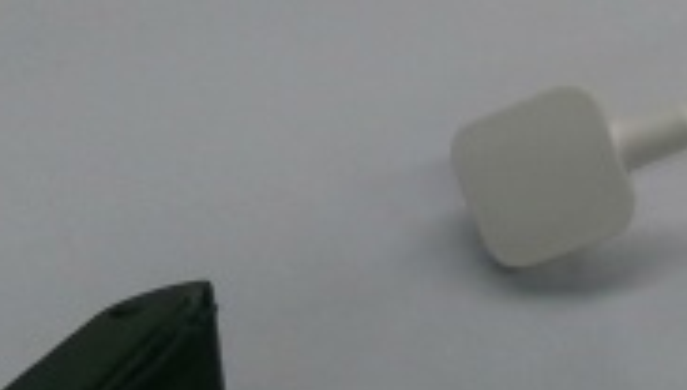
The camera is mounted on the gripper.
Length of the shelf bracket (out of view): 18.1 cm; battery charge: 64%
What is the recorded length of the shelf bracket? 18.1 cm
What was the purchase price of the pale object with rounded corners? The photo cannot show its price.
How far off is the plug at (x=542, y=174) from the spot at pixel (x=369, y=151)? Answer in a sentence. A straight line from the spot at pixel (x=369, y=151) to the plug at (x=542, y=174) would be 5.9 cm long.
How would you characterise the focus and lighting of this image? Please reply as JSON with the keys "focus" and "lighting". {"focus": "soft and somewhat blurry", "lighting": "dim and diffuse, with soft shadows"}
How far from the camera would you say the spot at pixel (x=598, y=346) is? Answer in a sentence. The spot at pixel (x=598, y=346) has a depth from the camera of 17.9 cm.
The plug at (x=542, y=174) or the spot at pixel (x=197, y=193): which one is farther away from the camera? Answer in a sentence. Comparing the spot at pixel (x=197, y=193) and the plug at (x=542, y=174), the more distant object is the spot at pixel (x=197, y=193).
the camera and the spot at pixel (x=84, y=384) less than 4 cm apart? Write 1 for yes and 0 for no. 0
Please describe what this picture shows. The picture shows a pale, rounded-square object with a rod-like or cord-like part extending to the right, resting on a plain grey surface, with a dark, tapered object at the lower left.
